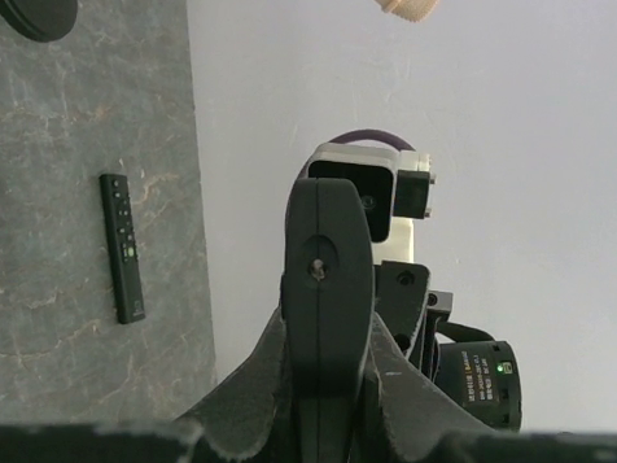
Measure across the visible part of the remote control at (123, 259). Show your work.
True size ≈ 15.1 cm
Opposite edges: (112, 174), (132, 322)
Size in the image = sqrt((132 - 112)^2 + (322 - 174)^2) = 149 px
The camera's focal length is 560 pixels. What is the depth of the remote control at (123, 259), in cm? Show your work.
Distance = focal length * true size / size in the image = 560 * 15.1 / 149 = 56.8 cm
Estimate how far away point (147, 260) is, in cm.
63.3
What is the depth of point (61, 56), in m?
0.509
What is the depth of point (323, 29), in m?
0.872
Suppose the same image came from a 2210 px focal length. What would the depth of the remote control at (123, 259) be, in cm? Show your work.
Distance = focal length * true size / size in the image = 2210 * 15.1 / 149 = 224.0 cm
